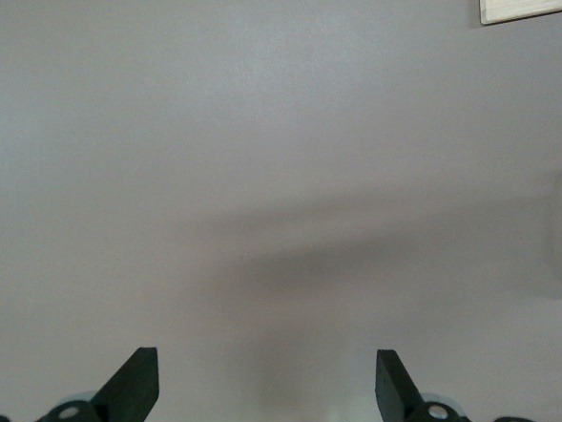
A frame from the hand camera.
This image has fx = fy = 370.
What is the depth value of the point at <123, 284>? Measure in millimetres. No need to be exact.
Answer: 583 mm.
Checking: how far is the point at <141, 117> from my camera right now? Measure in millimetres. No need to be exact.
Answer: 519 mm.
What's the camera depth reading for the point at <385, 223>? Measure in millimetres. No need to be exact.
Answer: 538 mm.
Where along the depth axis is the point at <226, 222>, counting from the camera? Measure in millimetres. No need to be exact.
Answer: 550 mm.
Not the pixel distance, the real one: how far is the point at <123, 284> from the point at <290, 191>? Measure in millimetres. No need to be exact.
Answer: 302 mm.
How far is the point at <363, 61> from where the picture was taken? Measure in millimetres. No need to be exact.
Answer: 487 mm.
Work out how far the point at <19, 307> is from the camera's viewpoint. Measure in millimetres. No need to be exact.
Answer: 602 mm.
What is the depth value of the point at <290, 191>? Measure in millimetres. No need to be exact.
Answer: 534 mm.
